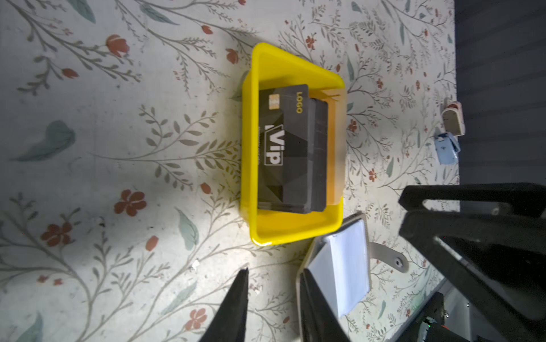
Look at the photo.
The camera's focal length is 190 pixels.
**Question:** Which lies at the greater depth: the surface at x=378, y=84 or the surface at x=289, y=84? Reply in plain English.
**Answer:** Of the surface at x=378, y=84 and the surface at x=289, y=84, the one sitting further away is the surface at x=378, y=84.

**Question:** What's the z-distance of the surface at x=314, y=311 from the camera in mm? Reply in plain English.
**Answer:** From the viewpoint of this photo, the surface at x=314, y=311 is 68 millimeters away.

**Question:** Estimate how far from the lens the surface at x=473, y=287 is. (in mm) Reply in plain English.
**Answer:** The depth of the surface at x=473, y=287 is 90 millimeters.

